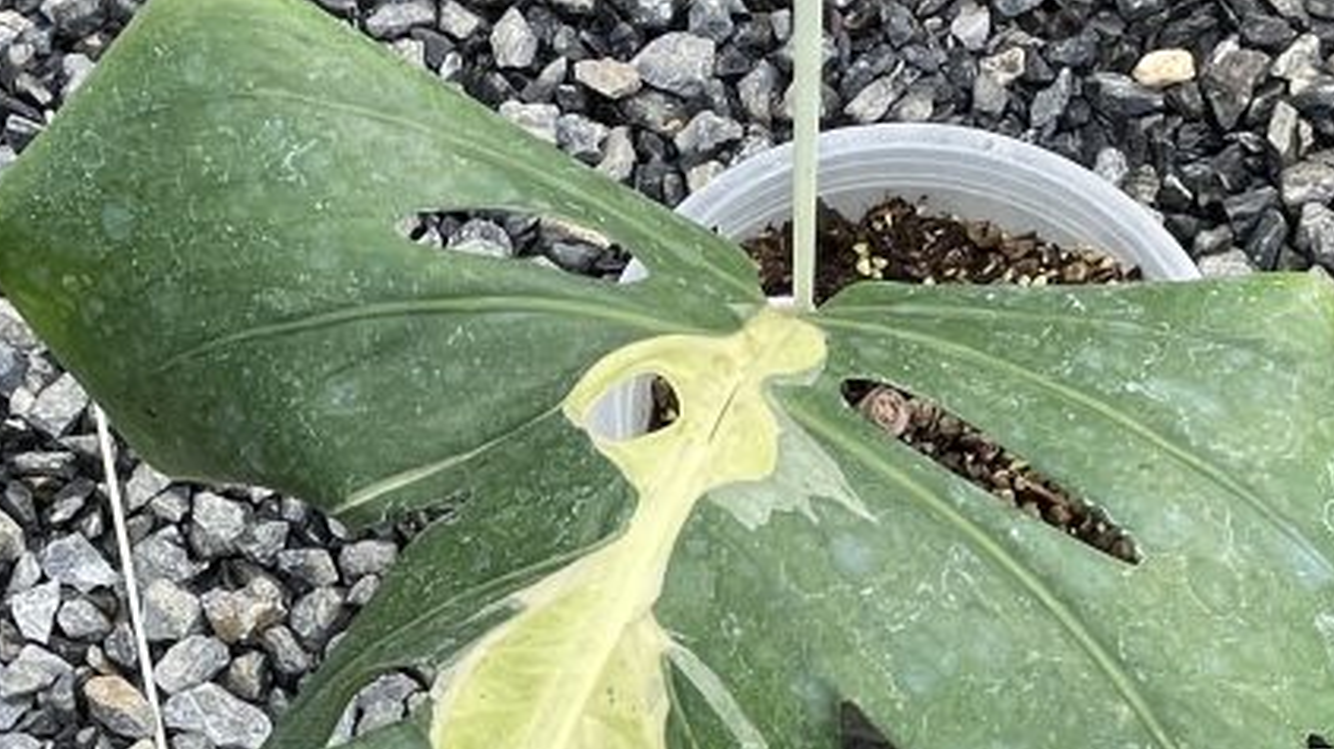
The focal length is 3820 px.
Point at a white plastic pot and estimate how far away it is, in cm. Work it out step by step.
Position in the image: (940, 188)
Edges: (630, 276), (1130, 194)
Apparent span = sqrt((1130 - 630)^2 + (276 - 194)^2) = 507 px
True span: about 14.4 cm
Depth = focal length * true span / apparent span = 3820 * 14.4 / 507 = 108.5 cm
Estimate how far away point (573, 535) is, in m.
0.767
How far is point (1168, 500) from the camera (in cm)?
75.8
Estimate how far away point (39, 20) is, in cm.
120.9
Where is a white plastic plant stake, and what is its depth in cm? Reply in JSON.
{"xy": [804, 26], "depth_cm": 76.4}
